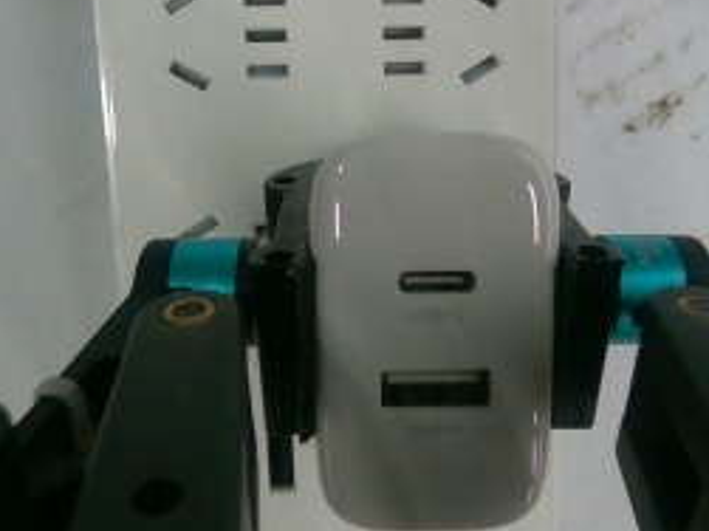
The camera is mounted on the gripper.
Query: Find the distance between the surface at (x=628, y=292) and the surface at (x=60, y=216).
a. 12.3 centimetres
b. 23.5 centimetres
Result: a. 12.3 centimetres
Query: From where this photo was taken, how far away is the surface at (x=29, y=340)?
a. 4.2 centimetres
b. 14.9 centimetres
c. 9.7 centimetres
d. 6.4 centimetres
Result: b. 14.9 centimetres
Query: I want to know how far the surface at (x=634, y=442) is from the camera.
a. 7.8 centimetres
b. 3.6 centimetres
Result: a. 7.8 centimetres
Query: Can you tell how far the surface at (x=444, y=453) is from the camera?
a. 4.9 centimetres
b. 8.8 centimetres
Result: b. 8.8 centimetres
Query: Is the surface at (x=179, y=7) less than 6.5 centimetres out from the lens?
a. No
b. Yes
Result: a. No
